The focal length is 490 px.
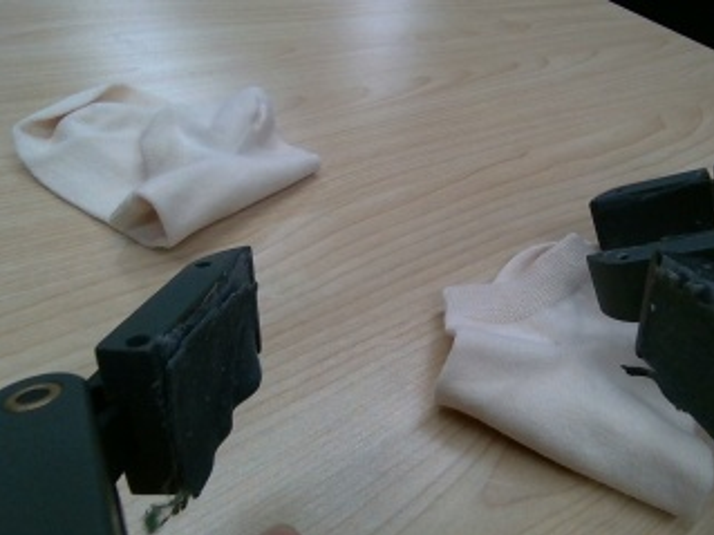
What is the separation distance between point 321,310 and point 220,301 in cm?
9.4

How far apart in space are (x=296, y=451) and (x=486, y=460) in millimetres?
56

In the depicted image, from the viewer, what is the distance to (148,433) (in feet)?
0.227

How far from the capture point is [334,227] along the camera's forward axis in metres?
0.207

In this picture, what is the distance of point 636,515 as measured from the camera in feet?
0.434

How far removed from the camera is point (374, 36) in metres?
0.357

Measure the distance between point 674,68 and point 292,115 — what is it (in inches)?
13.49

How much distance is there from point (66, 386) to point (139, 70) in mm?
264

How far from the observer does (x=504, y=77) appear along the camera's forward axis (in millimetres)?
334

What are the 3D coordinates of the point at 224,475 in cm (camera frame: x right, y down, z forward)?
(-3.5, 5.6, 13.3)

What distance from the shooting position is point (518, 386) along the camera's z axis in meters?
0.141

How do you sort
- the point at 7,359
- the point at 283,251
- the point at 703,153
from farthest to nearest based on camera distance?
1. the point at 703,153
2. the point at 283,251
3. the point at 7,359

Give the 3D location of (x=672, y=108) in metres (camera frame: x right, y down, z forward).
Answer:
(0.229, -0.116, 0.332)

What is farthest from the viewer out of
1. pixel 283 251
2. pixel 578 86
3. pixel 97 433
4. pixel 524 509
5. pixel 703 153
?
pixel 578 86

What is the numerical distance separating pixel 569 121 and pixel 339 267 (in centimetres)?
20.1

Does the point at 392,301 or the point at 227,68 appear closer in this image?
the point at 392,301

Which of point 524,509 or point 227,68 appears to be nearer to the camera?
point 524,509

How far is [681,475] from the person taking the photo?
0.128 metres

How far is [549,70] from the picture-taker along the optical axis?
13.96 inches

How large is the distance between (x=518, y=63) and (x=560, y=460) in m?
0.307

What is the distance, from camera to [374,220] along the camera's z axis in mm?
213

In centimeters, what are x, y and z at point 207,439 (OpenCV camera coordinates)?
(-2.3, 2.7, 7.8)

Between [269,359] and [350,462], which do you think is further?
[269,359]
